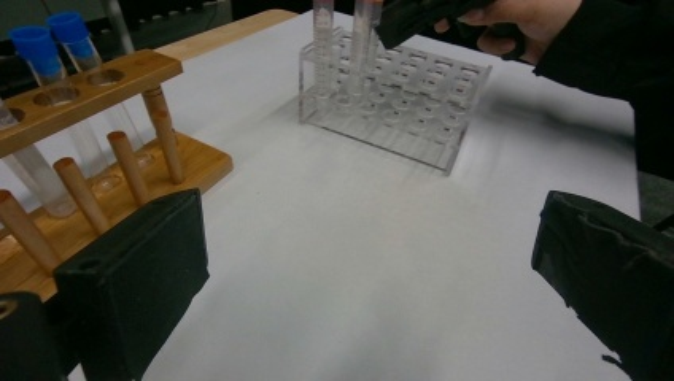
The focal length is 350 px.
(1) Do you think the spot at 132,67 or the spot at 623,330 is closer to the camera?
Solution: The spot at 623,330, it seems.
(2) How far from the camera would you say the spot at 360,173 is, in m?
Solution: Depth: 0.298 m.
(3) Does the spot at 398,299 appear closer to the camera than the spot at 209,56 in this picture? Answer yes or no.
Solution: yes
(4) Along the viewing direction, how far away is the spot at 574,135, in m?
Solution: I'd say 0.368 m.
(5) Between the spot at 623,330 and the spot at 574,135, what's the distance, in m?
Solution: They're about 0.374 m apart.
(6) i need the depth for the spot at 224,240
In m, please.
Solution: Approximately 0.237 m.
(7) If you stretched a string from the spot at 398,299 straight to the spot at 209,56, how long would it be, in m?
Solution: Just about 0.391 m.
